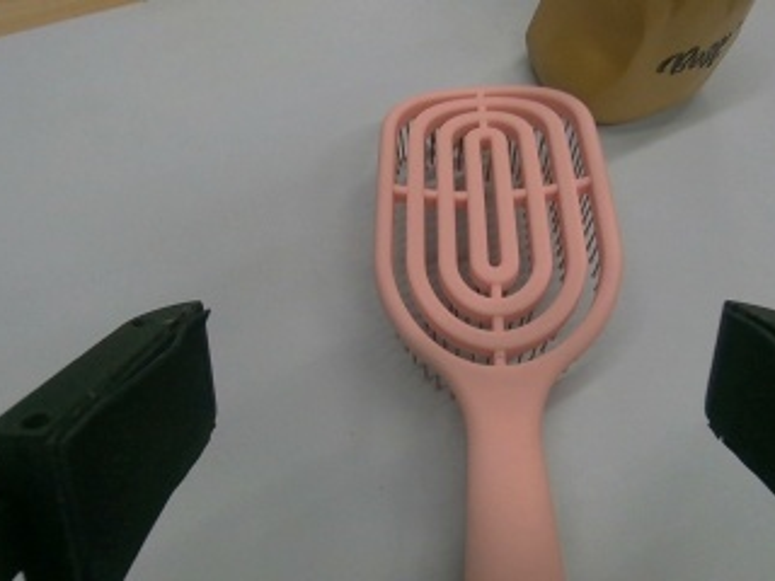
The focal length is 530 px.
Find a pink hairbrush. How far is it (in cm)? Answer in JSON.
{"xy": [500, 250], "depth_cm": 16.0}
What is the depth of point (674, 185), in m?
0.216
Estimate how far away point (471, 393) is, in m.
0.144
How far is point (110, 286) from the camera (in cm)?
18.7
